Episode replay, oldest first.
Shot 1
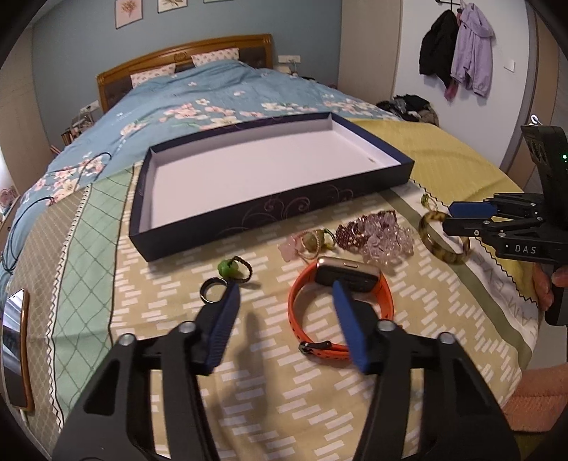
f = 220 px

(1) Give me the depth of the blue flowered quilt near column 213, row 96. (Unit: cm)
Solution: 86.3
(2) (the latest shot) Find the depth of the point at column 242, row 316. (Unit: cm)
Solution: 13.1
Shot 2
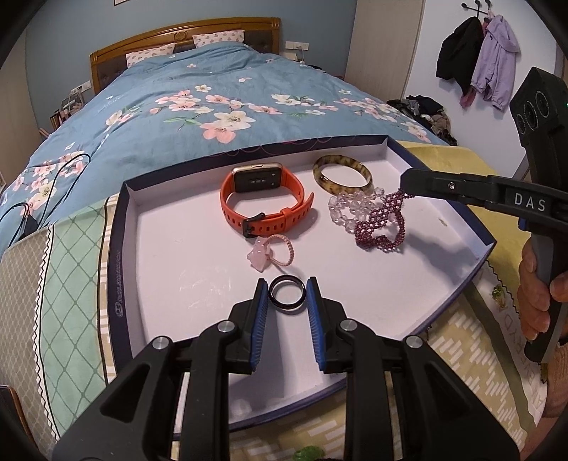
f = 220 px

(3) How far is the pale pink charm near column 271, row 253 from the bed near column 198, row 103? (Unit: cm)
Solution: 52.5
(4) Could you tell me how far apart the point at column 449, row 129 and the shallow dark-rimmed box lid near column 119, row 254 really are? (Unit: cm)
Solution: 190.7
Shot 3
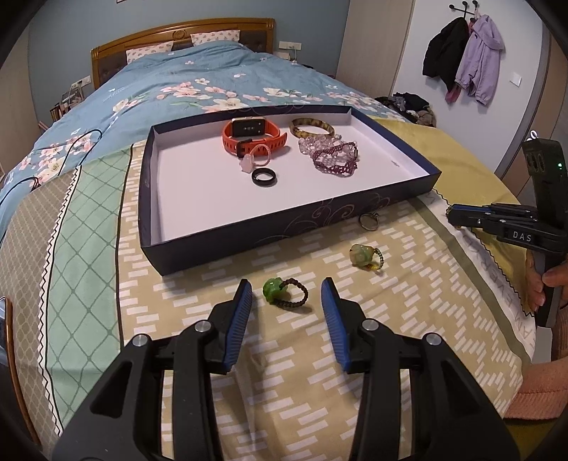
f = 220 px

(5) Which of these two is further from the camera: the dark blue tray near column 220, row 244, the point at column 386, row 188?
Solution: point at column 386, row 188
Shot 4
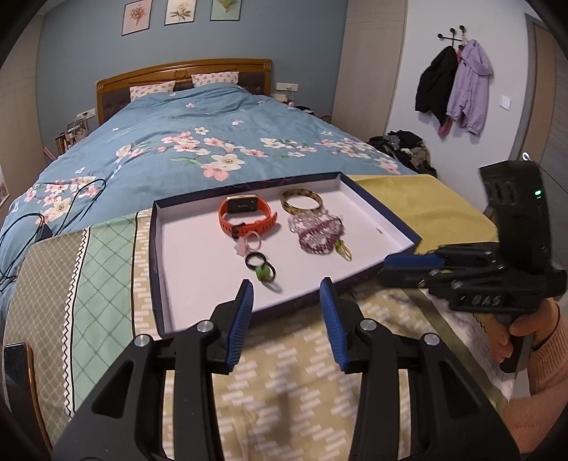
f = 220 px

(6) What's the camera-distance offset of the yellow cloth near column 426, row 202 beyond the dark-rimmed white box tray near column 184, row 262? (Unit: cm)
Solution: 16.9
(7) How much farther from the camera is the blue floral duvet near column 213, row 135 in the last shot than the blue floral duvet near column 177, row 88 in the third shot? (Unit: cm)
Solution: 24.2
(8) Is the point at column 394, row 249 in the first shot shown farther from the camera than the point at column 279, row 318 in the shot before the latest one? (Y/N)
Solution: Y
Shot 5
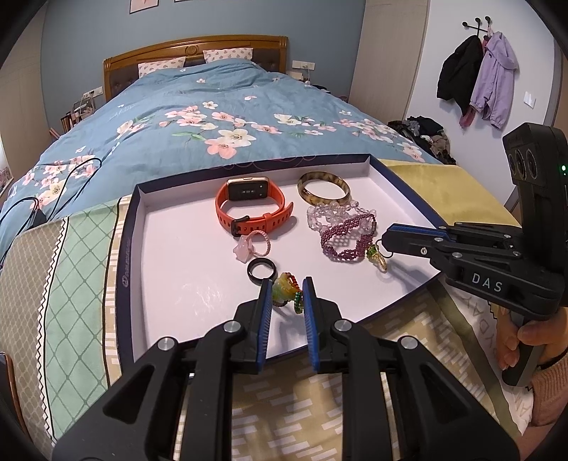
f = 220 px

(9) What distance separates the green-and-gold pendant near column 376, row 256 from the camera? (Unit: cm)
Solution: 18.7
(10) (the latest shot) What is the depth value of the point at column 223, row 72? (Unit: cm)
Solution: 132.1
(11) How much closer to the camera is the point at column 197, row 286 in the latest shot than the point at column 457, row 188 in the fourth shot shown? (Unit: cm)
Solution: 111.7
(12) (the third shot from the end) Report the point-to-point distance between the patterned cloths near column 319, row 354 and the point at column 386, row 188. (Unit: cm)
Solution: 13.9
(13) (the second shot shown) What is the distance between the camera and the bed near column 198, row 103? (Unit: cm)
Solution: 47.6
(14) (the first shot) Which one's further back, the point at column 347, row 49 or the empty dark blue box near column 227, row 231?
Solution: point at column 347, row 49
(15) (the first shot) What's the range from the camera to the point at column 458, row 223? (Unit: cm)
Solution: 16.1
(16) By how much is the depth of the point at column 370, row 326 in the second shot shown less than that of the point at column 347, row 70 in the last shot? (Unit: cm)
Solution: 187.6
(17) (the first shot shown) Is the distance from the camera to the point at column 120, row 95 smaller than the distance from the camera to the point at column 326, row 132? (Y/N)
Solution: N
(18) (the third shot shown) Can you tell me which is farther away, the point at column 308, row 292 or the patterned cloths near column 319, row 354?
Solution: point at column 308, row 292
